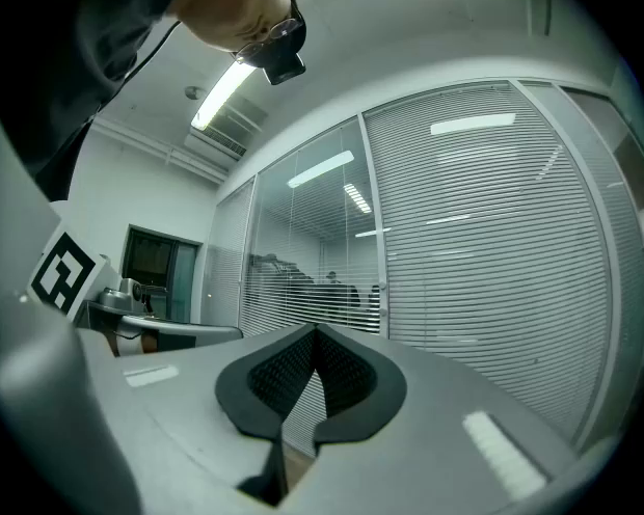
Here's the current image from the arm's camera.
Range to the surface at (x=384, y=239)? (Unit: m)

0.633 meters.

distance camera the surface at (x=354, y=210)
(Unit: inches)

29.1 inches.

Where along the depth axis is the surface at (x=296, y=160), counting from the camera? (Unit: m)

1.085 meters.

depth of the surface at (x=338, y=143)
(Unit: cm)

89.3 centimeters.

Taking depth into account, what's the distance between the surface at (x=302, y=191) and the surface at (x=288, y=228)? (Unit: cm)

26.3 centimeters.

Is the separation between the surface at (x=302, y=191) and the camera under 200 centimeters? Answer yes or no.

Yes.

